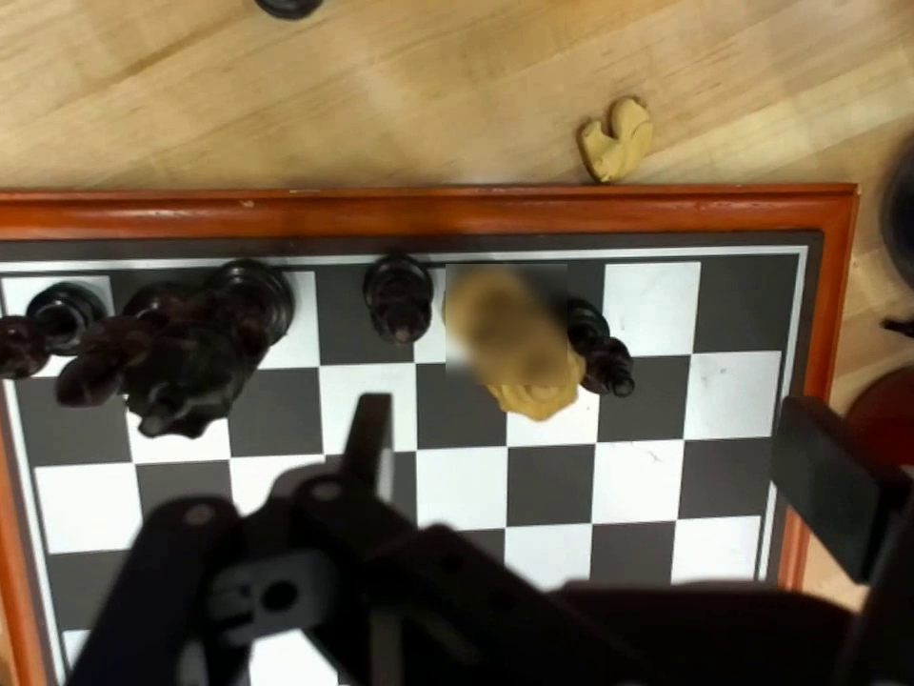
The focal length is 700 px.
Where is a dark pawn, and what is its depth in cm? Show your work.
Position in the image: (400, 289)
Opposite edges: (365, 300), (431, 300)
Apparent size = 431 − 365 = 66 px
Real size ≈ 2.3 cm
Depth = focal length × real size / apparent size = 700 × 2.3 / 66 = 24.4 cm
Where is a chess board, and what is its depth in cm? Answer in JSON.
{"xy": [615, 494], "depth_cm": 31.2}
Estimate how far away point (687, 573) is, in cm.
32.8
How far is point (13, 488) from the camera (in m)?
0.290
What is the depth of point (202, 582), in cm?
9.1
